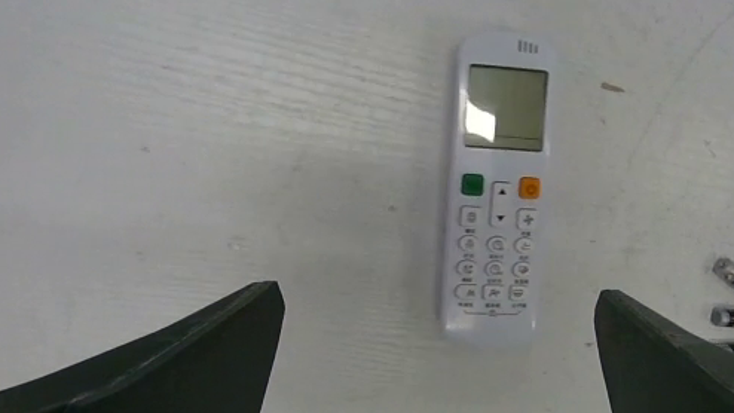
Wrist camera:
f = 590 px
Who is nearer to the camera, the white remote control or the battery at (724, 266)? The white remote control.
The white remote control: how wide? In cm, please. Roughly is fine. 4 cm.
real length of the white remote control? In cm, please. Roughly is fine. 14 cm.
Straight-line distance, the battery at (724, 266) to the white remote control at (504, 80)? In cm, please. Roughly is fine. 16 cm.
